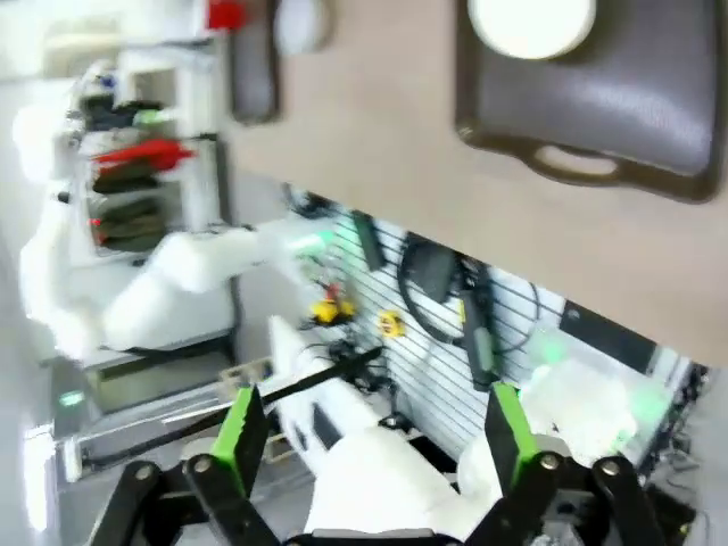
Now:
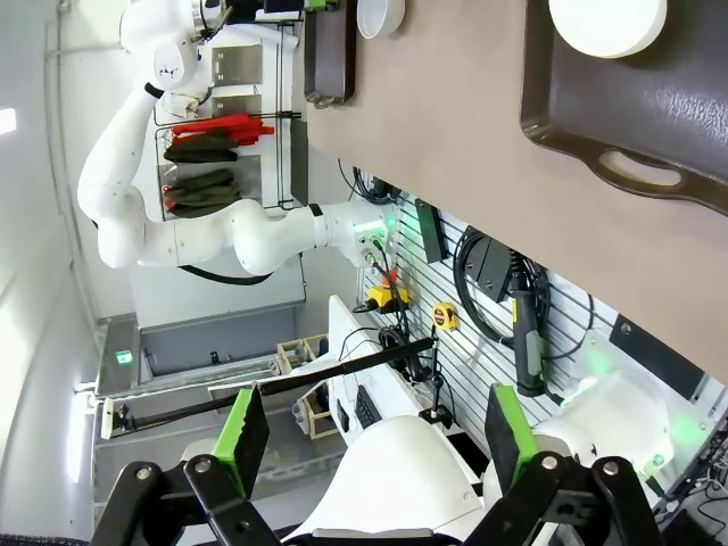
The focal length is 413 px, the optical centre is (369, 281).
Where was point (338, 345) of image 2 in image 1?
[288, 364]
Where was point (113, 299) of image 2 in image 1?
[50, 340]
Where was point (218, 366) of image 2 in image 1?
[165, 400]
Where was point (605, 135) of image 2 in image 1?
[538, 132]
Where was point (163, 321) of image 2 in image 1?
[103, 359]
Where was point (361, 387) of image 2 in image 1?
[315, 404]
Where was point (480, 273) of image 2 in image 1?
[422, 278]
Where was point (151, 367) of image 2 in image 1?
[100, 407]
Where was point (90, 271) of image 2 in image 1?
[28, 314]
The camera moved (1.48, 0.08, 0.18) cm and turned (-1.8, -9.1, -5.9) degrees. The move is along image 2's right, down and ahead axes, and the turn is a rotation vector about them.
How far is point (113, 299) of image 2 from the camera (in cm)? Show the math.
Same point in image 1: (50, 340)
Lens distortion: too large to triangulate
Depth by eye ≈ 420.5 cm
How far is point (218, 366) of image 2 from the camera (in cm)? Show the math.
Same point in image 1: (165, 400)
Lens distortion: too large to triangulate
Depth by eye ≈ 454.1 cm
